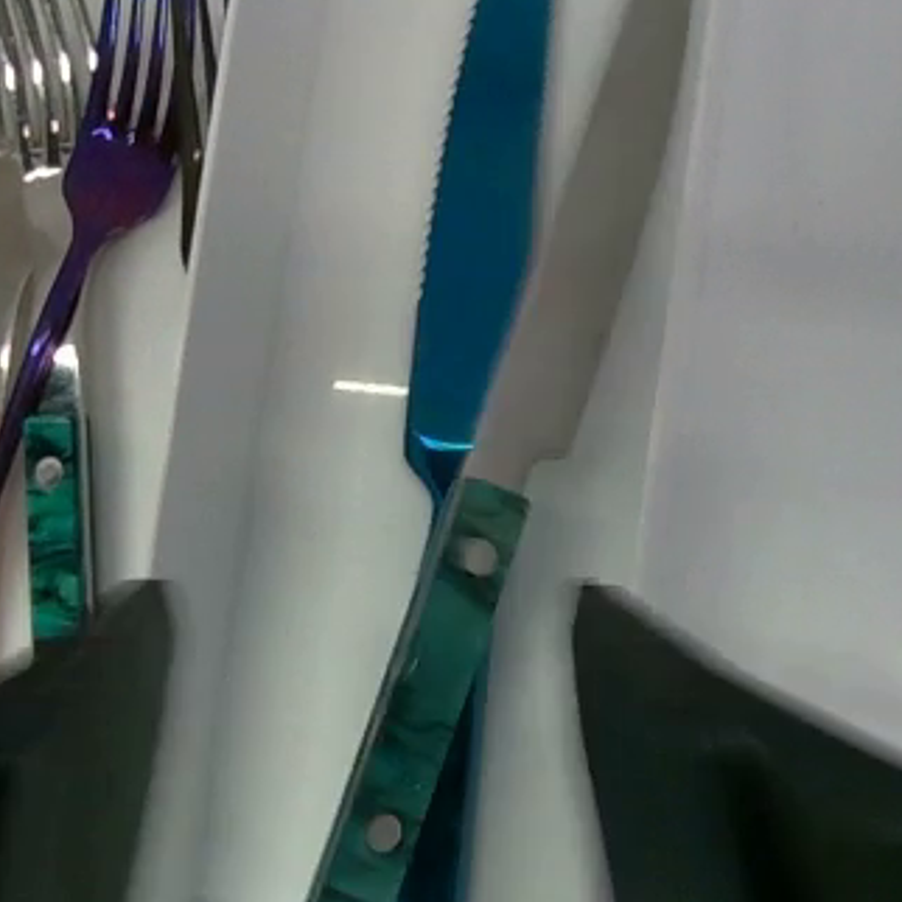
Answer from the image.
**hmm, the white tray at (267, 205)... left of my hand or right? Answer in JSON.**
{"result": "left"}

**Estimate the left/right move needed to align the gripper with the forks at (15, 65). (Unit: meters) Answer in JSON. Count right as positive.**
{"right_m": -0.077}

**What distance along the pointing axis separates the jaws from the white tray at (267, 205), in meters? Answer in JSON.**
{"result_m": 0.091}

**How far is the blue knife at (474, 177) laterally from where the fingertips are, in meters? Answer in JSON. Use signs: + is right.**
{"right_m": 0.020}

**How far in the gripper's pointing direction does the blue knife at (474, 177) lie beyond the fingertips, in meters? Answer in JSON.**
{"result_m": 0.091}

